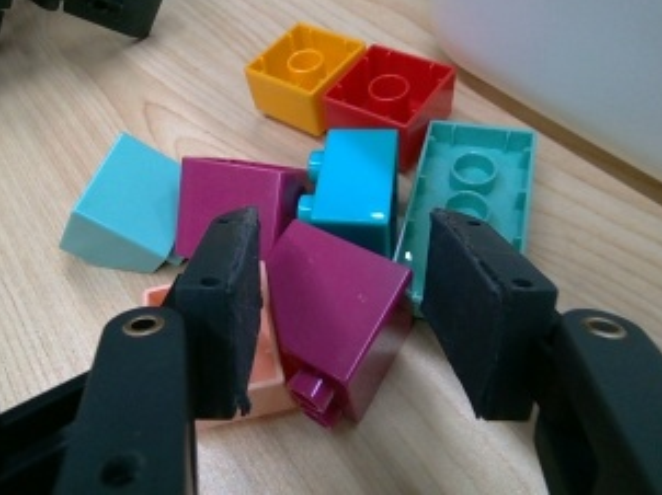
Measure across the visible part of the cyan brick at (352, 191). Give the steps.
Actual size: about 2.0 cm
Opposite edges: (315, 189), (396, 194)
Apparent size = sqrt((396 - 315)^2 + (194 - 189)^2) = 81 px
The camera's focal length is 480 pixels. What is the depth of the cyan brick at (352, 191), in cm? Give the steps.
Distance from the camera = focal length * actual size / apparent size = 480 * 2.0 / 81 = 11.9 cm
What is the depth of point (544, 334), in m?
0.072
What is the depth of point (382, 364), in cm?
11.2
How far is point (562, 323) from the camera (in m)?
0.068
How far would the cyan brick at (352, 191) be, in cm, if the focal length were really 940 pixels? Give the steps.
Distance from the camera = focal length * actual size / apparent size = 940 * 2.0 / 81 = 23.2 cm
